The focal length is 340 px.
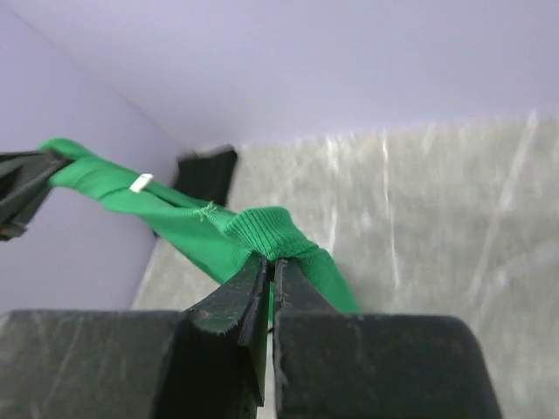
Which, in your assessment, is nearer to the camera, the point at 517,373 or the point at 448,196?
the point at 517,373

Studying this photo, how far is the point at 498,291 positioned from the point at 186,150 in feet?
2.72

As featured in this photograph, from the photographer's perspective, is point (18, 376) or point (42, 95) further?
point (42, 95)

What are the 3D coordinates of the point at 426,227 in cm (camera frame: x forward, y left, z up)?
(55.4, -22.7, -3.2)

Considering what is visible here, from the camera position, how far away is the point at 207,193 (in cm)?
84.3

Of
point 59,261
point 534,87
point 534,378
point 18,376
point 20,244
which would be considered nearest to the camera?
point 18,376

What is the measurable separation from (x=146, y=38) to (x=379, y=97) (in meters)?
0.44

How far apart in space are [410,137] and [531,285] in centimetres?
31.7

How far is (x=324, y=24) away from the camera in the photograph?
50.1cm

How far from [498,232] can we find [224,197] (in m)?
0.56

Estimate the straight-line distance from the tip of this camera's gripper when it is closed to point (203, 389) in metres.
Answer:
0.11

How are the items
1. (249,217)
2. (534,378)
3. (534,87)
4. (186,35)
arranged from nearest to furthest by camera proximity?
(249,217)
(534,378)
(534,87)
(186,35)

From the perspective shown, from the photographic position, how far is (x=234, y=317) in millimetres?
71

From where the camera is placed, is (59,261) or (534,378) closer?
(534,378)

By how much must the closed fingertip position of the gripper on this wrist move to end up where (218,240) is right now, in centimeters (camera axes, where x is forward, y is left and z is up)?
(3.2, 3.0, 0.1)

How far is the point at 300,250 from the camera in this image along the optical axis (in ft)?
0.43

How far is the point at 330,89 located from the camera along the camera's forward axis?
0.62m

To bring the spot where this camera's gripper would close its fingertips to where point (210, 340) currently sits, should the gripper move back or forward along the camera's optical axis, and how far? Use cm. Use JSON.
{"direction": "back", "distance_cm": 10.5}

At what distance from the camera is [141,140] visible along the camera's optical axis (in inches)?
34.89

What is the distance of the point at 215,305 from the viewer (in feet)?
0.26

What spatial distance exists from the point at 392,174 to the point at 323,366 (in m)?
0.63

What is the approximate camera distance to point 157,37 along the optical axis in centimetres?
61.2

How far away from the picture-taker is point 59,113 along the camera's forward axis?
2.376 ft

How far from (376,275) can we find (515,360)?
8.34 inches

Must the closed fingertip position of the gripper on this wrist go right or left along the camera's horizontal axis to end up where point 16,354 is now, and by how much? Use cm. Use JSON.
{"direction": "left", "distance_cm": 2.0}

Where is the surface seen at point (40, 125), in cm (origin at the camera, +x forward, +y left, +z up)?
(69.4, 50.2, 16.9)

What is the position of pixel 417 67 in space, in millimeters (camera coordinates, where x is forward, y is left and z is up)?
(525, -201, 215)
